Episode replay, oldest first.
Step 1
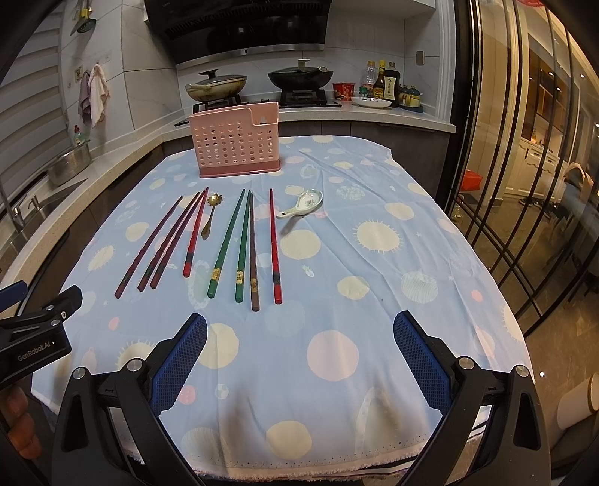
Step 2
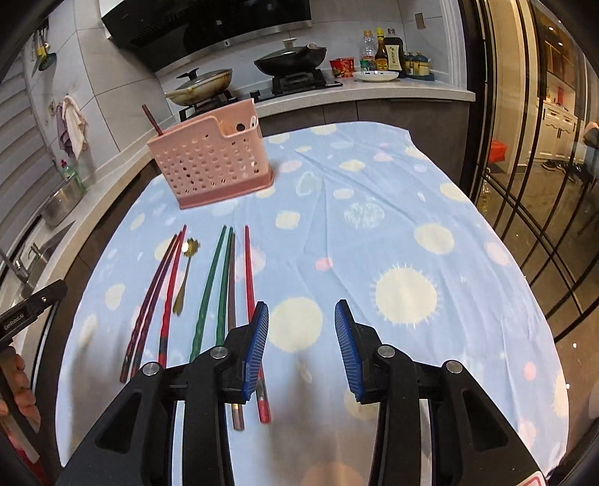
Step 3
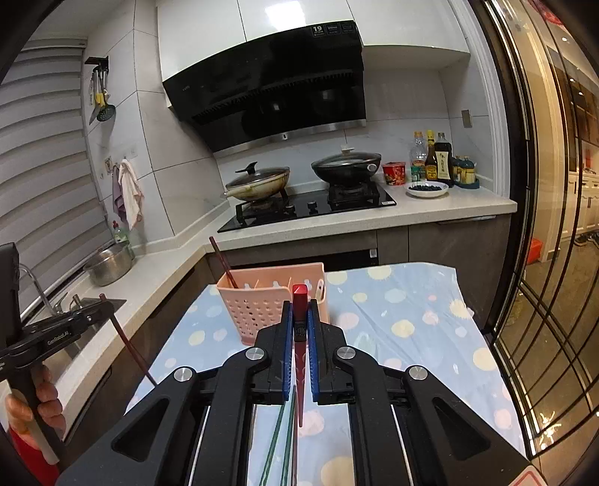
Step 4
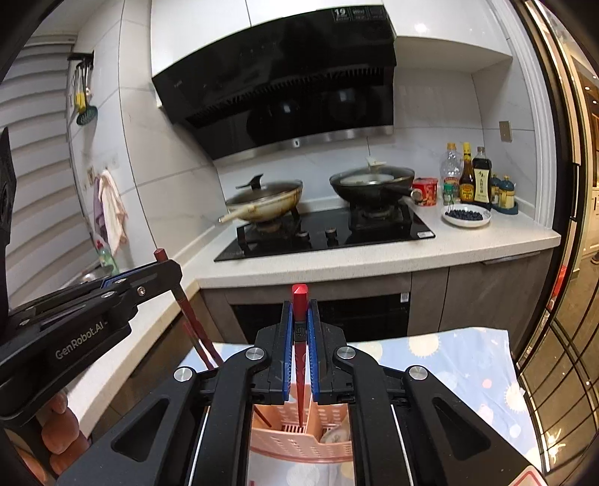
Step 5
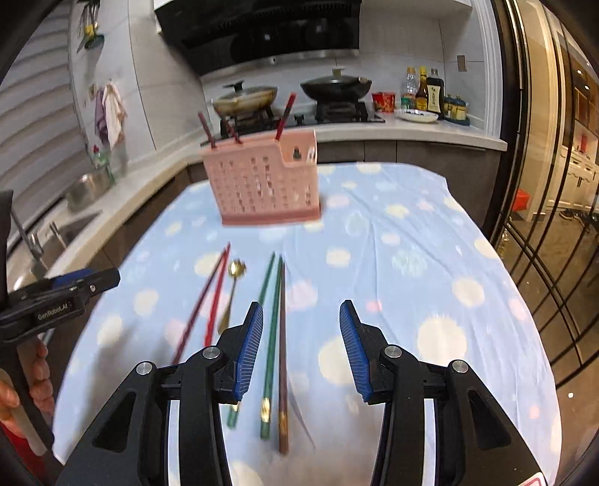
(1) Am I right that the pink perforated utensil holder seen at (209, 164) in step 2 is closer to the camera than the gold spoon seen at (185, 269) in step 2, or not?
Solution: no
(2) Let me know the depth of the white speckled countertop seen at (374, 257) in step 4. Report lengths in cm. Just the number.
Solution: 60.8
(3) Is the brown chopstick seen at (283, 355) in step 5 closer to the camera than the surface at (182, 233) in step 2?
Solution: yes
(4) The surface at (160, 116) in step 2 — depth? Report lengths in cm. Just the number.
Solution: 94.8
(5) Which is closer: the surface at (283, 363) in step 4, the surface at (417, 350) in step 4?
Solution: surface at (283, 363) in step 4
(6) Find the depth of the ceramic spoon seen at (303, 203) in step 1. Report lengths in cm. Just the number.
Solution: 36.4
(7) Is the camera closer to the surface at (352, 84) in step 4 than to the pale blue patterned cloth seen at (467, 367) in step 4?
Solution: no
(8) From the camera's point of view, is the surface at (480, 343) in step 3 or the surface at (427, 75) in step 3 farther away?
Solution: surface at (427, 75) in step 3
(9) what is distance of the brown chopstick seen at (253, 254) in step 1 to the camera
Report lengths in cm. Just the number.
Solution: 28.3
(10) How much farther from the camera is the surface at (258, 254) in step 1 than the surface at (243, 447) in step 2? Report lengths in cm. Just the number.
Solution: 15.3
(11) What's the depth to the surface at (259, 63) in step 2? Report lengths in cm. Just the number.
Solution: 72.0
